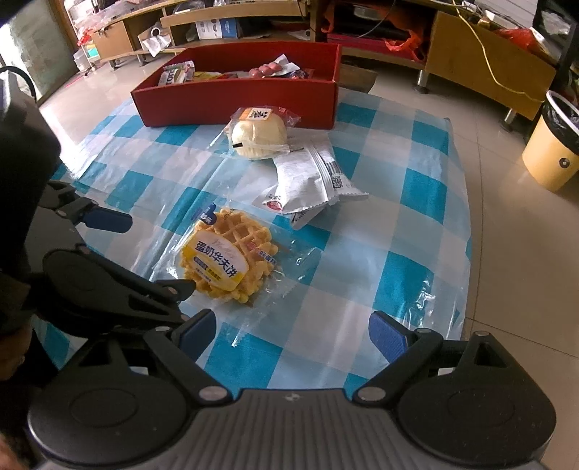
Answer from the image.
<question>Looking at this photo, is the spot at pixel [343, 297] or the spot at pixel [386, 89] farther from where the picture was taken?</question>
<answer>The spot at pixel [386, 89].</answer>
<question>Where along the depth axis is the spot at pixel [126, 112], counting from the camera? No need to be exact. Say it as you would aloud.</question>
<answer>Thirty-seven centimetres.</answer>
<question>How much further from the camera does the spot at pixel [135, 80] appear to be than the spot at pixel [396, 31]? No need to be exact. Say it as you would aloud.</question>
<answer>Forty-two centimetres.</answer>
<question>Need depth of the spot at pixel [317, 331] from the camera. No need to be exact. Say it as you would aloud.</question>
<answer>Twenty centimetres.</answer>
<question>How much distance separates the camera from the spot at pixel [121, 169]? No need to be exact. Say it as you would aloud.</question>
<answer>Thirty centimetres.</answer>
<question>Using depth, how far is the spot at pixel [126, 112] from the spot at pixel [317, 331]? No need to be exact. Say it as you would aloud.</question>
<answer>Forty-seven centimetres.</answer>
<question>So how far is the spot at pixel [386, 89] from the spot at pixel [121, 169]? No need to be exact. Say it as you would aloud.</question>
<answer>Eighty-seven centimetres.</answer>
